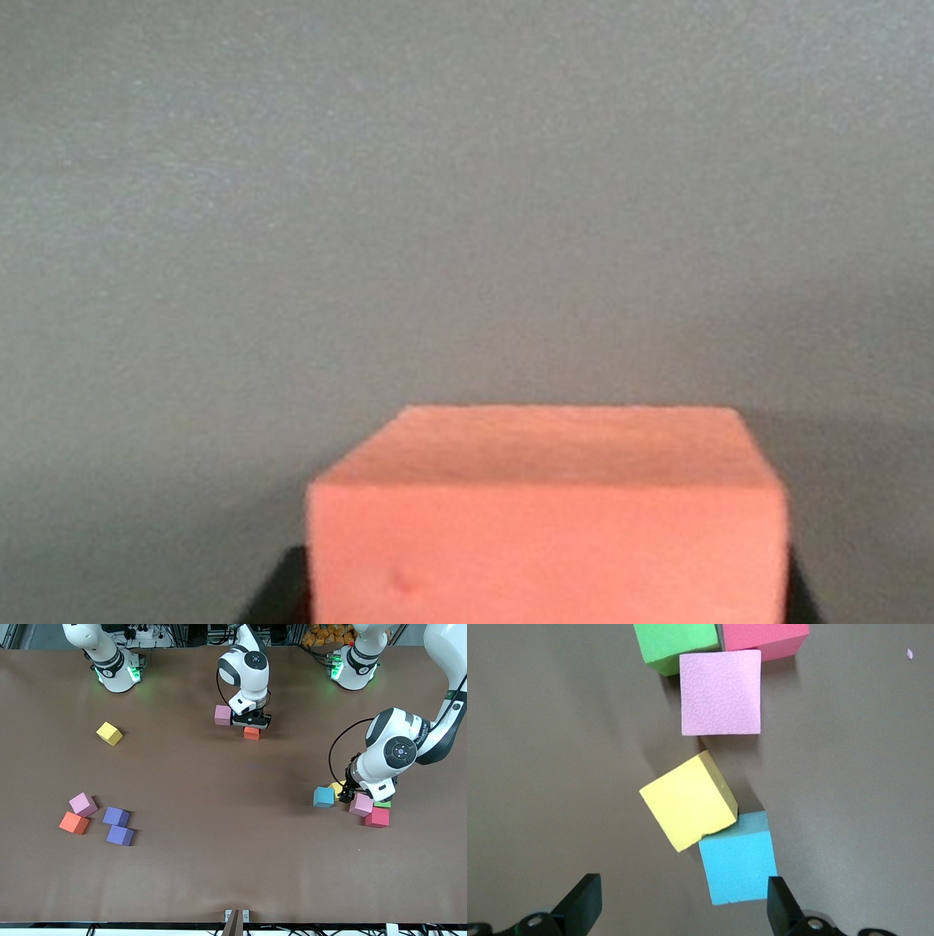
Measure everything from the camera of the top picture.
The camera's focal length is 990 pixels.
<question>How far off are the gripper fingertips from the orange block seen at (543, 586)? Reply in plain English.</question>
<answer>The Euclidean distance from the gripper fingertips to the orange block seen at (543, 586) is 3.7 centimeters.</answer>
